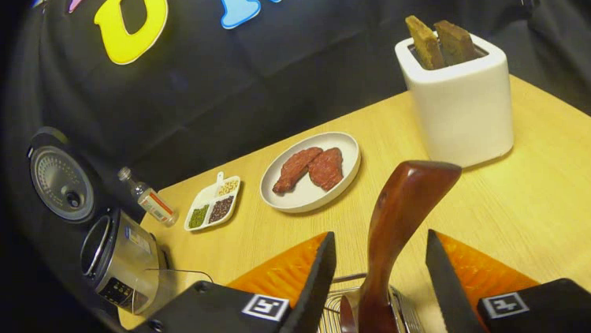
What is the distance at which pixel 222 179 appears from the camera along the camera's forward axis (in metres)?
0.63

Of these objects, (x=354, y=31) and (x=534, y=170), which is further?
(x=354, y=31)

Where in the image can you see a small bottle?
[150,200]

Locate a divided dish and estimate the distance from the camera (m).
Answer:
[213, 203], 0.559 m

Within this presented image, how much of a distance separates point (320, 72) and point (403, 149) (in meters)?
0.34

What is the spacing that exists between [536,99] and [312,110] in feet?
1.77

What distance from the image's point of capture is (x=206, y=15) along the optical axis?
1.762 feet

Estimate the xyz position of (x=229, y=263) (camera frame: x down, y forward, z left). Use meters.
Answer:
(0.187, 0.401, 0.126)

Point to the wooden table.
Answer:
(582, 196)

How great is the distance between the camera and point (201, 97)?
68.0 centimetres

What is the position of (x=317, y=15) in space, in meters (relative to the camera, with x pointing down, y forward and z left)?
(-0.406, 0.512, -0.027)

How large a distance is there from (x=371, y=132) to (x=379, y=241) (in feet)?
1.30

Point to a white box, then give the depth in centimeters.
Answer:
(460, 101), 20.9 centimeters

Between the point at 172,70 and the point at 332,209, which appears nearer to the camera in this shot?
the point at 332,209

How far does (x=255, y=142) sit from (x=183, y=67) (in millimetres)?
334

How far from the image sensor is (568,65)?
317 millimetres

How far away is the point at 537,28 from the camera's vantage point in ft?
1.16

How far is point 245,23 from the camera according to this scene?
543 millimetres

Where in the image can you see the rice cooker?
(117, 258)

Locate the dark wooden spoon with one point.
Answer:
(399, 219)

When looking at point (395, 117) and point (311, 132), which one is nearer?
point (395, 117)

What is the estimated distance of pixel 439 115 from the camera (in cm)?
23.2

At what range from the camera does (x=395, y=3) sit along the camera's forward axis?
461 mm
